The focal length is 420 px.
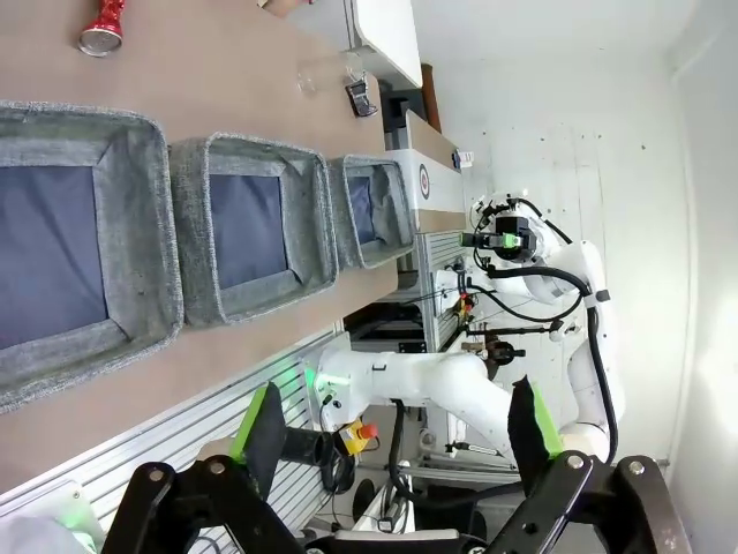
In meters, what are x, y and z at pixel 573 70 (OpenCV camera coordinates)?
(1.707, -1.801, 2.939)

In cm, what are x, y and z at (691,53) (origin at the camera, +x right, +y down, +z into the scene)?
(234.1, -168.7, 206.2)

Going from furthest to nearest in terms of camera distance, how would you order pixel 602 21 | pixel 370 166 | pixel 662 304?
1. pixel 662 304
2. pixel 602 21
3. pixel 370 166

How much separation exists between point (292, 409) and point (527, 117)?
3.231 meters

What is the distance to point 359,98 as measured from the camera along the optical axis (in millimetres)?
916

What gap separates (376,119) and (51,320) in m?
0.943

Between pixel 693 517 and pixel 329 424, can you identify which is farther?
pixel 693 517

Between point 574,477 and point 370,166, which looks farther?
point 370,166

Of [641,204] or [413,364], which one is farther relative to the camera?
[641,204]

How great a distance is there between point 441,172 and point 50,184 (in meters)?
2.288

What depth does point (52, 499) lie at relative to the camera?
0.375 metres

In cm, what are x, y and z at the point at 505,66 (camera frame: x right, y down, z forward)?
(116.0, -188.7, 317.4)

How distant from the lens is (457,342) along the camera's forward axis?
232.9 centimetres

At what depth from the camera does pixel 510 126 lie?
3.287 meters

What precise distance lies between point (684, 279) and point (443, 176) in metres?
2.374

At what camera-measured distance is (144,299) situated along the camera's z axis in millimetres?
397

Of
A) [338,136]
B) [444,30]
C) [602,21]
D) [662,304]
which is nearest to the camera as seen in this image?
[338,136]

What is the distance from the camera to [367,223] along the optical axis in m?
0.972

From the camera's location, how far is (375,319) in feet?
8.710

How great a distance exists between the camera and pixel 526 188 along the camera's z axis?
3.339m

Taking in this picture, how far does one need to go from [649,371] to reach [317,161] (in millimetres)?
3733

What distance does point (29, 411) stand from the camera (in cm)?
27.9

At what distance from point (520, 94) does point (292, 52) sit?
310.0cm
